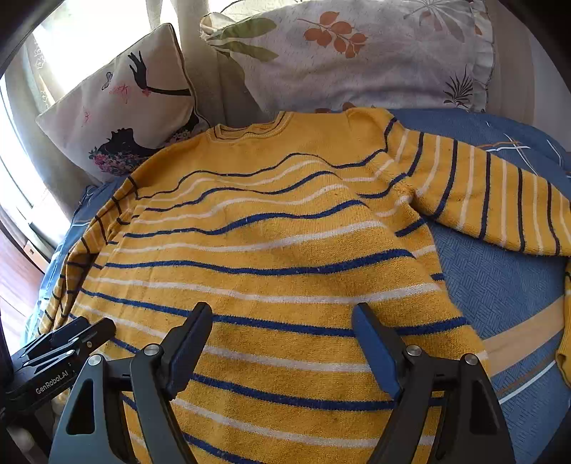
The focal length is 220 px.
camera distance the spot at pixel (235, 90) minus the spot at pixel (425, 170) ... 158 mm
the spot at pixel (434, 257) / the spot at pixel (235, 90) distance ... 400 mm
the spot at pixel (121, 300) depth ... 170 mm
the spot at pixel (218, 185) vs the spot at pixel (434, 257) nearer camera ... the spot at pixel (434, 257)
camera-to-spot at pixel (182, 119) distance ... 307 mm
